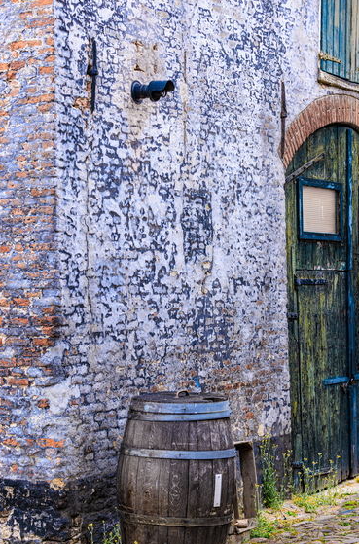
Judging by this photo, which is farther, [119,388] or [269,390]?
[269,390]

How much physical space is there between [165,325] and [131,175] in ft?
3.58

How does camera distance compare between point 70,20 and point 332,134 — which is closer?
point 70,20

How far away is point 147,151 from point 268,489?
9.77 ft

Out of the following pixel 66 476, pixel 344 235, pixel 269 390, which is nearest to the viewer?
pixel 66 476

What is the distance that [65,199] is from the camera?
188 inches

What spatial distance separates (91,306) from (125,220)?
2.16 feet

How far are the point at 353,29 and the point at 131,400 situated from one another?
492 centimetres

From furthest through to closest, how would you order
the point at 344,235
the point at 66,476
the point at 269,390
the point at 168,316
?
the point at 344,235, the point at 269,390, the point at 168,316, the point at 66,476

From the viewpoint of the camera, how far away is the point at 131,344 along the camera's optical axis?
521cm

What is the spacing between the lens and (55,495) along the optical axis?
15.1 ft

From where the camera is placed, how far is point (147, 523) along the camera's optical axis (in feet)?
14.6

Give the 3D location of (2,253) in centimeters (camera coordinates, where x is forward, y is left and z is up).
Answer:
(486, 111, 12)

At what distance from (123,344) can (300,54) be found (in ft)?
11.3

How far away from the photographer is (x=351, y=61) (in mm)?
7816

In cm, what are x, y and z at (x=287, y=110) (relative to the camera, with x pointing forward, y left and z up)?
(685, -97, 145)

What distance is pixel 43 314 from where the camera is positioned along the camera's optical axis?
185 inches

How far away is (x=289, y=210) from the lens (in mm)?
6963

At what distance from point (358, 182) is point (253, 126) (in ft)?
6.58

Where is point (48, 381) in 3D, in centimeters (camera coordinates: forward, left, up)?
(466, 79, -66)

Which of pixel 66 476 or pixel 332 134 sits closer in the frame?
pixel 66 476

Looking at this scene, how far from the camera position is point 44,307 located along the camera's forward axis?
4.69 meters

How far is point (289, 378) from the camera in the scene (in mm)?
6795
